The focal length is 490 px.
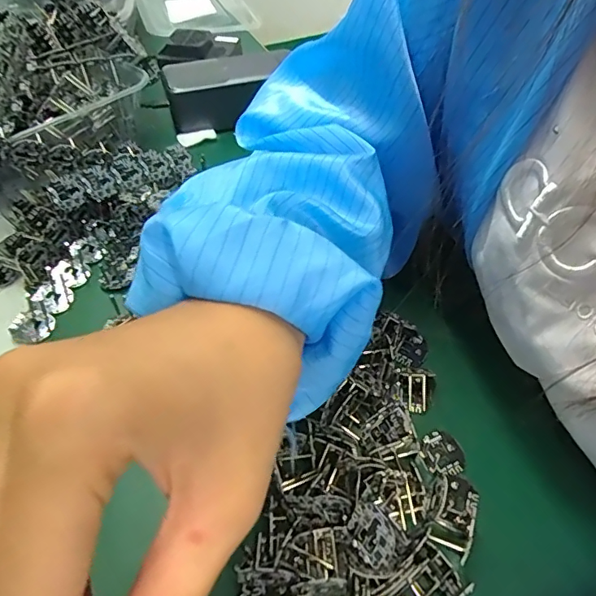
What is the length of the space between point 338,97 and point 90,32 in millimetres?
269

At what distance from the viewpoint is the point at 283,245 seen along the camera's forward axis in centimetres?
15.6

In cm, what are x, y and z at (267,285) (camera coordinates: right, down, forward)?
(-0.9, -0.4, 14.9)

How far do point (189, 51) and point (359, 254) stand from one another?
0.38 meters

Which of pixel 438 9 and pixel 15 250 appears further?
pixel 15 250

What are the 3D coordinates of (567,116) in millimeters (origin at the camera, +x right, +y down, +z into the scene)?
(100, -67, 168)

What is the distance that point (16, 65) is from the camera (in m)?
0.37

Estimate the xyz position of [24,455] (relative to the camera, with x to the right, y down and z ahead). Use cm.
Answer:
(-5.1, 2.9, 9.8)

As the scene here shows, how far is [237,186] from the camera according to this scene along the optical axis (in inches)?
9.67

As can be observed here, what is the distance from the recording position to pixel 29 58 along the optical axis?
385mm

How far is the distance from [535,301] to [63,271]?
0.991 ft

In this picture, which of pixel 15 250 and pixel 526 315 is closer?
pixel 526 315

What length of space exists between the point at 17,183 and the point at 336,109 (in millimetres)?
283

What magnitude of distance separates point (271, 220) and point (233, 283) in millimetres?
25

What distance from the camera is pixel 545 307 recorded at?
0.20 m

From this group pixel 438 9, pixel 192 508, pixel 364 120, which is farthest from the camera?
pixel 364 120

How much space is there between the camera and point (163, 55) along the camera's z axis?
19.79 inches

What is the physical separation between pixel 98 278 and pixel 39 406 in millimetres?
266

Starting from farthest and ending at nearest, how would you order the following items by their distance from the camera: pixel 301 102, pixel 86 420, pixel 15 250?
1. pixel 15 250
2. pixel 301 102
3. pixel 86 420

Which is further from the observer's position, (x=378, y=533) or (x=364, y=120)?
(x=364, y=120)

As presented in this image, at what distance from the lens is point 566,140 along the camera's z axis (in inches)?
6.77

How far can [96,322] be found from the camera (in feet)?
1.08

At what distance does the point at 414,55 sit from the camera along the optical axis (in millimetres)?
225
